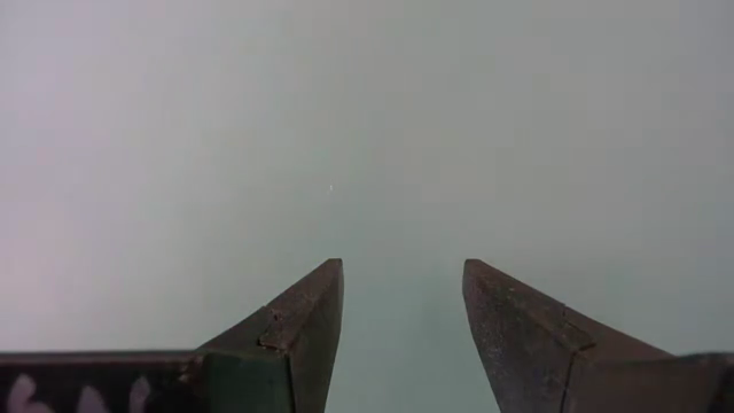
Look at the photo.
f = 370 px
- sensor-to-spot at pixel (634, 224) distance: 128 mm
- which farther the spot at pixel (62, 54) vs the spot at pixel (365, 266): The spot at pixel (62, 54)
- Euclidean the spot at pixel (179, 45)–the spot at pixel (634, 224): 187 mm
- the spot at pixel (179, 45) camera range: 151 mm
